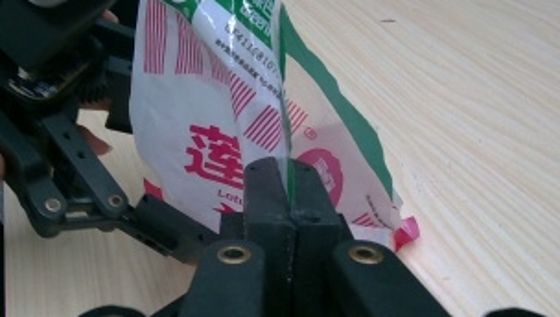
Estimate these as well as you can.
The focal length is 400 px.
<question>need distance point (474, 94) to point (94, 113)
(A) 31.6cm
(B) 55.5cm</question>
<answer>A</answer>
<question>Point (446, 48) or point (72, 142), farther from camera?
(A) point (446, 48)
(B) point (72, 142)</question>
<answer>A</answer>
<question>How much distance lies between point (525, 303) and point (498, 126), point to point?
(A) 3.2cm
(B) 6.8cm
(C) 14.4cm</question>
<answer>C</answer>
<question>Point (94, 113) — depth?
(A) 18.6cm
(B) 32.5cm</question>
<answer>B</answer>
